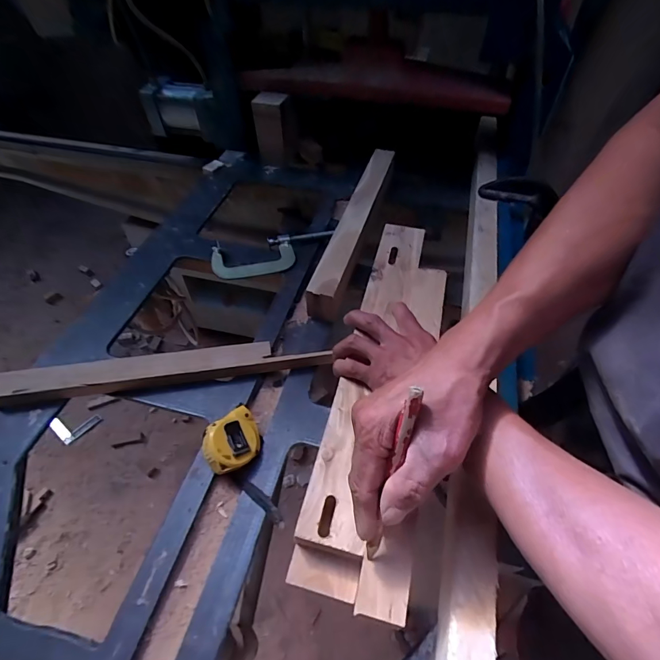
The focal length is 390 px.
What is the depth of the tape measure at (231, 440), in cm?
40.9
